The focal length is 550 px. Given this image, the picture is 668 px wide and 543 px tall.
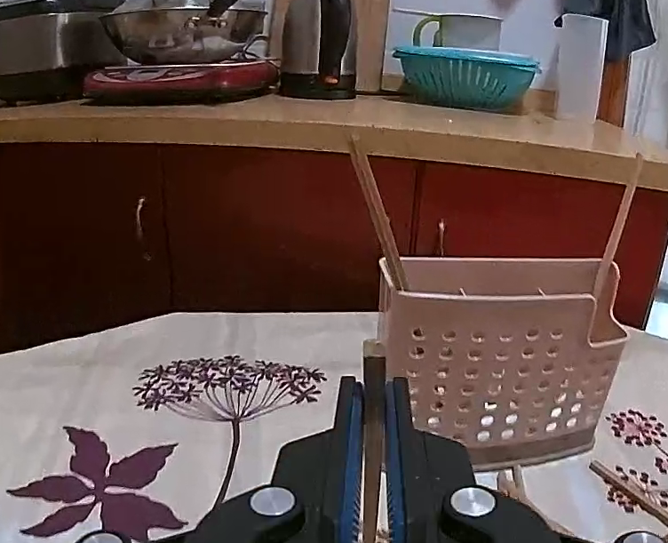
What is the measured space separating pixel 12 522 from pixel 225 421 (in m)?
0.187

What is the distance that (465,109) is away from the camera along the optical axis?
93.1 cm

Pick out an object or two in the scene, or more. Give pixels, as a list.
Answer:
- chopstick (369,512)

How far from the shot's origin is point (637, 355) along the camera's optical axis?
528 millimetres

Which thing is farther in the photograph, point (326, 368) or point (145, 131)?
point (145, 131)

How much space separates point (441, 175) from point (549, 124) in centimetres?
30.0

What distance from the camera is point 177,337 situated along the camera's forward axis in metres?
0.562

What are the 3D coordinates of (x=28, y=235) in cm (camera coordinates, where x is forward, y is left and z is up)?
(82.1, 51.6, 5.7)

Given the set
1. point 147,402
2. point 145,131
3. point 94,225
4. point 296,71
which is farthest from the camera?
point 296,71

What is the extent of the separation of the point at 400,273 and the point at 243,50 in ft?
2.551

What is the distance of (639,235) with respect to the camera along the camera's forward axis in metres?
0.668

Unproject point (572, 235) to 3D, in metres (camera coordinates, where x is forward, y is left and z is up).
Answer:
(0.683, -0.318, 0.048)

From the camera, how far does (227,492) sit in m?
0.348

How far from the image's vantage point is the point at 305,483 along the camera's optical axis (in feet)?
0.284

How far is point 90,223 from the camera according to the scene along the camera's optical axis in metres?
0.791

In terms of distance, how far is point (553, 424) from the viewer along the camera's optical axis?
373mm

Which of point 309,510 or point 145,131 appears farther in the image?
point 145,131

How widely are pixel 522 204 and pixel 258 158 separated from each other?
0.352 metres
